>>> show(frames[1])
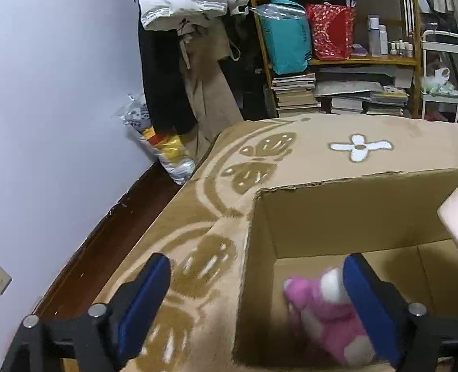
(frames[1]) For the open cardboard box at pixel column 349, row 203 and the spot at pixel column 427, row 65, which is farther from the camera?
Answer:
spot at pixel column 427, row 65
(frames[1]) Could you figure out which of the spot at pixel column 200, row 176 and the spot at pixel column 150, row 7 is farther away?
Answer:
spot at pixel column 150, row 7
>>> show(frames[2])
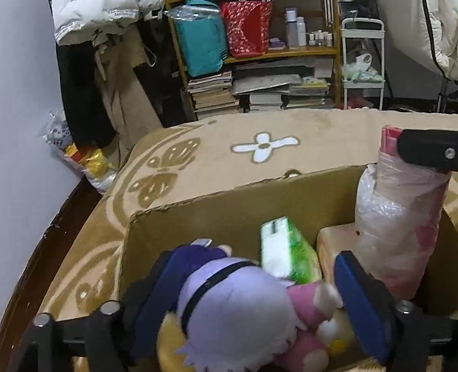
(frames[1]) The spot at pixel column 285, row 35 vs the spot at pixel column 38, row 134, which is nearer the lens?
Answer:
spot at pixel column 38, row 134
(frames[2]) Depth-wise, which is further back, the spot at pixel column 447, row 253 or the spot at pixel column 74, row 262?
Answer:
spot at pixel column 74, row 262
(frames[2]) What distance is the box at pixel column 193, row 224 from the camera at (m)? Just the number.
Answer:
0.219
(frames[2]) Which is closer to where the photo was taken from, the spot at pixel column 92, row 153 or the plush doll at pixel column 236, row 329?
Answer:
plush doll at pixel column 236, row 329
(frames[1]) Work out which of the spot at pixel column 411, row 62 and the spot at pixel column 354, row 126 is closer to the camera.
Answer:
spot at pixel column 354, row 126
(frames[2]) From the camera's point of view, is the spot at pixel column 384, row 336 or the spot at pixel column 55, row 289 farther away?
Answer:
spot at pixel column 55, row 289
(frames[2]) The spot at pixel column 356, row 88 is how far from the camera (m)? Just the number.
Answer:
0.994
